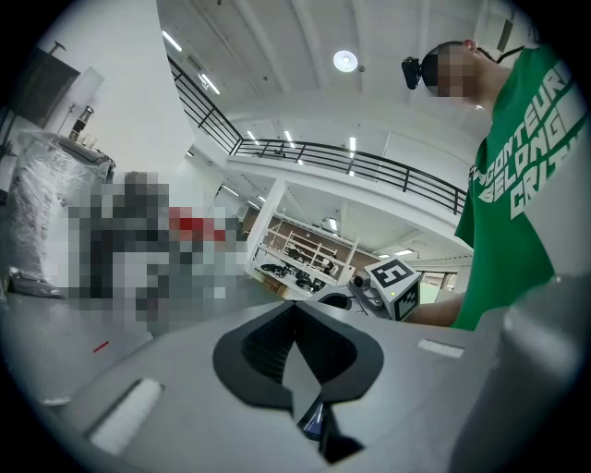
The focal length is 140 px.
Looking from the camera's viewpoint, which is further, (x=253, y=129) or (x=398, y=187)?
(x=253, y=129)

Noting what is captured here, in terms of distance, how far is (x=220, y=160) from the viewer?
3854 mm

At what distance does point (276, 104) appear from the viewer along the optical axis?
4.367 metres

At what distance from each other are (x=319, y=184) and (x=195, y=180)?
4.582m

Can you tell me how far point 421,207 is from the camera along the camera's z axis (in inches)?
82.35

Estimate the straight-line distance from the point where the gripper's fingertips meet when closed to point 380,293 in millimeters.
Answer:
143

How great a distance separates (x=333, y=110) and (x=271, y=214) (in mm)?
4232

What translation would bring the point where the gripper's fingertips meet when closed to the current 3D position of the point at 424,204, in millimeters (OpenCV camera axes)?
(2470, -624, 1972)

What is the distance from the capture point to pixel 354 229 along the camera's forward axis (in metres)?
5.217

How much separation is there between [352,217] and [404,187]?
1974 millimetres

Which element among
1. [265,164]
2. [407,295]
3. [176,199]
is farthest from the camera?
[176,199]

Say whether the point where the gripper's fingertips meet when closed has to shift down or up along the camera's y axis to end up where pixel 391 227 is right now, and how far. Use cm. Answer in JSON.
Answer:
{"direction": "up", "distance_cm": 24.6}

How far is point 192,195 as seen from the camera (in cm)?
454.8

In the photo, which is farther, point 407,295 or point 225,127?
point 225,127

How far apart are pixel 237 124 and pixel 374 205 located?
25.700 feet

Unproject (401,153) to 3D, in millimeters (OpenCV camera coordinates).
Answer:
(2691, -2036, 2740)

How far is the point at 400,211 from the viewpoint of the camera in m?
2.271

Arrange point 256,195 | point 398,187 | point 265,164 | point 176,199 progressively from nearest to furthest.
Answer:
point 398,187 → point 265,164 → point 176,199 → point 256,195

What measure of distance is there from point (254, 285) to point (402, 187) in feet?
11.974

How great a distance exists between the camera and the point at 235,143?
4.251m

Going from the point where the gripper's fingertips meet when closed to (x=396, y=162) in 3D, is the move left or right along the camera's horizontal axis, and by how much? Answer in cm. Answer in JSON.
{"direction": "right", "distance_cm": 231.4}

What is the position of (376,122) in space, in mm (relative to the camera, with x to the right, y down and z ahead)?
(2607, -3574, 3378)

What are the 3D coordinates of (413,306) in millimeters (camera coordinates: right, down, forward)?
(181, 110, 162)

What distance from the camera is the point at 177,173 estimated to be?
3.686 meters

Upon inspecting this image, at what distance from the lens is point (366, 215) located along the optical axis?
369.8cm

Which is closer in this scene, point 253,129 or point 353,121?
point 353,121

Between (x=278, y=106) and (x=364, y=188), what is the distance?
4994 millimetres
